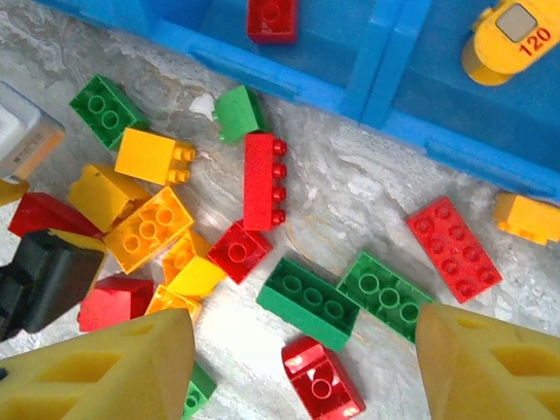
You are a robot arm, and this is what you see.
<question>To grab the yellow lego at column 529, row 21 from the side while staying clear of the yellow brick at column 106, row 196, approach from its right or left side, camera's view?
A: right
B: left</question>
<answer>A</answer>
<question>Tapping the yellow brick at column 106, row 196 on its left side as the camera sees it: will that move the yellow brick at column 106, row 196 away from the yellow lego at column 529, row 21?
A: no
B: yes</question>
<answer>A</answer>
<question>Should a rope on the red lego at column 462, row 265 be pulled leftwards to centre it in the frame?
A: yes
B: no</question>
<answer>A</answer>
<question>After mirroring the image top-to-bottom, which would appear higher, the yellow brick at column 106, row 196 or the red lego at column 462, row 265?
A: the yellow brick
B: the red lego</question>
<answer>B</answer>
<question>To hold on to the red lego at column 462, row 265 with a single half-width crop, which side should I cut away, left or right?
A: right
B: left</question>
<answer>B</answer>
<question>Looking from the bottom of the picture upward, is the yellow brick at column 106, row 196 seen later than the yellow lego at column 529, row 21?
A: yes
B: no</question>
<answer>B</answer>
